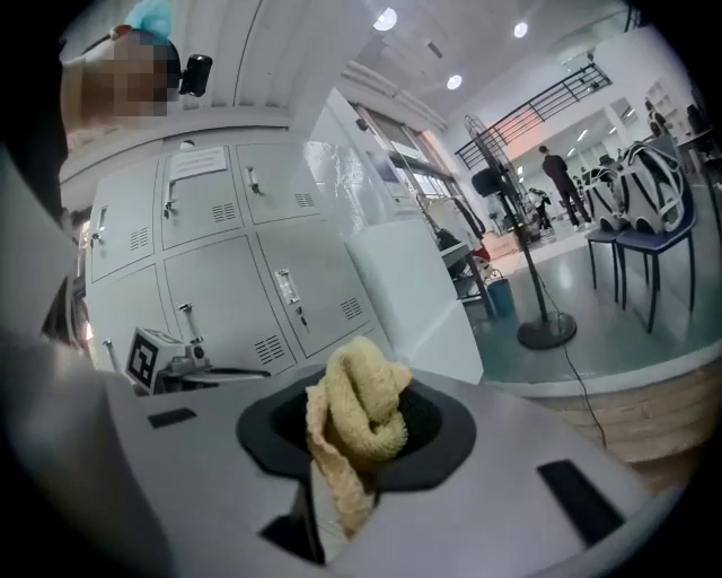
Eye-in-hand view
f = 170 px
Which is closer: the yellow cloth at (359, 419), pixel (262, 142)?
The yellow cloth at (359, 419).
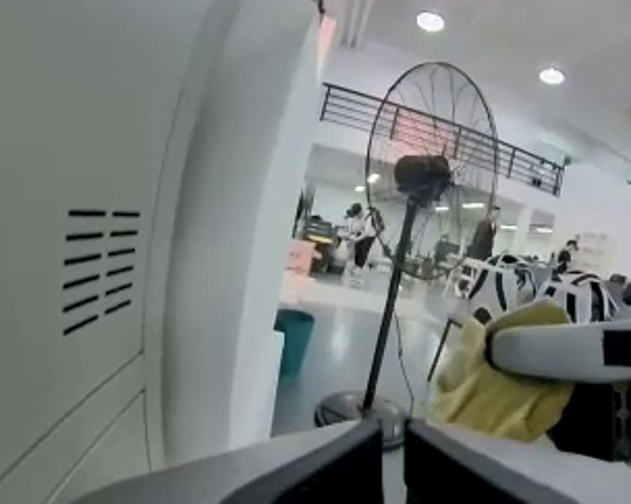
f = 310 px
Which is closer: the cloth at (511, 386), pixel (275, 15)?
The cloth at (511, 386).
